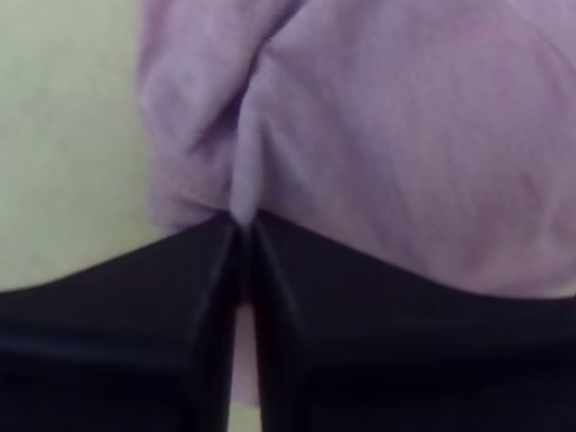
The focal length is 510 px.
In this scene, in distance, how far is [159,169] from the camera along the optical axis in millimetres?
129

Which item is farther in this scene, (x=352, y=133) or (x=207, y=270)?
(x=352, y=133)

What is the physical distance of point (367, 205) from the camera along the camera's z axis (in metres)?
0.133

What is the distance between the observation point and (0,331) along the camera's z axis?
0.127 ft

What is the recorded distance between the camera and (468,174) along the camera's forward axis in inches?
5.24

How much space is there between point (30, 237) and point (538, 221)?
0.150 m

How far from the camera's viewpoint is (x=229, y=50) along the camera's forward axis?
115 mm

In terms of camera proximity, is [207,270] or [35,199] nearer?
[207,270]

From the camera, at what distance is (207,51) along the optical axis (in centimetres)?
11.6

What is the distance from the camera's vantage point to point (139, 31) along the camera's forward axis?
119mm

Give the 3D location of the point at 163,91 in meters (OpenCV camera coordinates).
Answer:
(-0.031, -0.031, 0.121)

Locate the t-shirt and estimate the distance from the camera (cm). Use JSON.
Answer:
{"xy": [456, 95], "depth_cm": 12.6}

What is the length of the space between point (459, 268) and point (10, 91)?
0.453ft

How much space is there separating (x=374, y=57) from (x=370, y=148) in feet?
0.077

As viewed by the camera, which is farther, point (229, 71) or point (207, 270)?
point (229, 71)

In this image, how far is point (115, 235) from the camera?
0.137 meters

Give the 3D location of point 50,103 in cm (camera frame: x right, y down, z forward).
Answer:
(-6.5, -2.9, 12.4)
